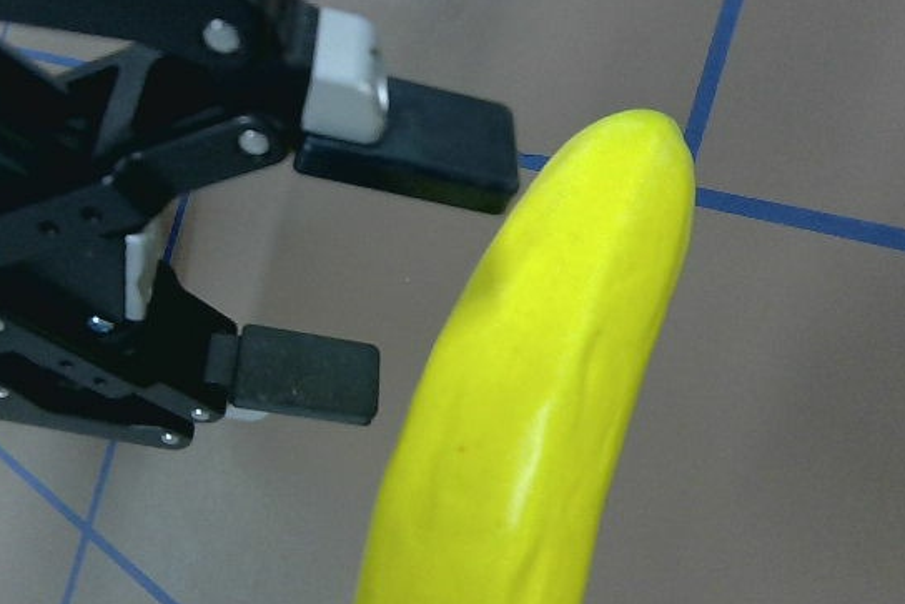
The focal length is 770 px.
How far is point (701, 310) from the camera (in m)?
0.411
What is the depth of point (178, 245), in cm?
68.9
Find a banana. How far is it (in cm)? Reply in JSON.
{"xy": [504, 460], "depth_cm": 11.7}
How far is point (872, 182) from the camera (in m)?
0.372
